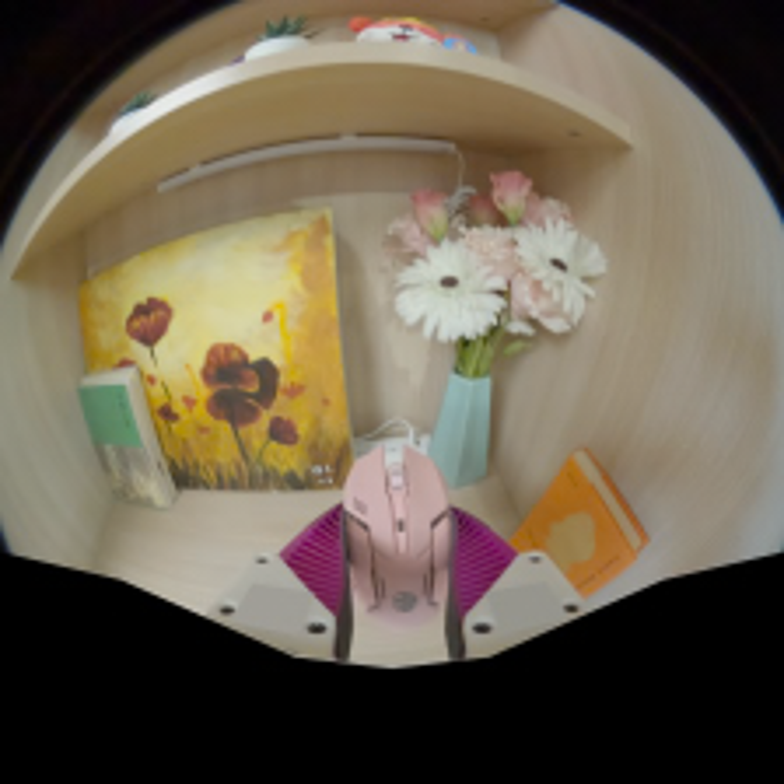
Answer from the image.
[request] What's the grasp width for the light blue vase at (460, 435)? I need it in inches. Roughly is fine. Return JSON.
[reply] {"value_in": 3}
